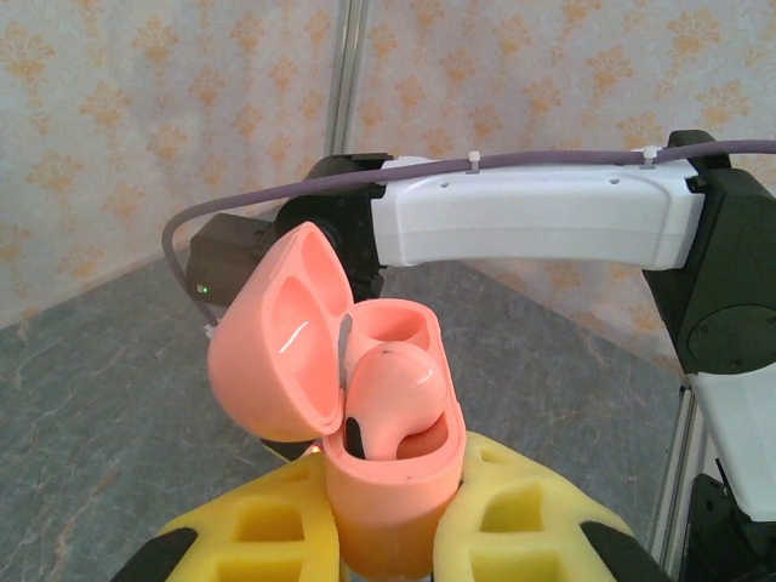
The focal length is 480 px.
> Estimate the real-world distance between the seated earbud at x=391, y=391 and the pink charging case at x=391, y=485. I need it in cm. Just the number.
1.2
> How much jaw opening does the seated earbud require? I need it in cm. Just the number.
1.4
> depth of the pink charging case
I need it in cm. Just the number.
6.1
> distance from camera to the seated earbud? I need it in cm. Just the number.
6.6
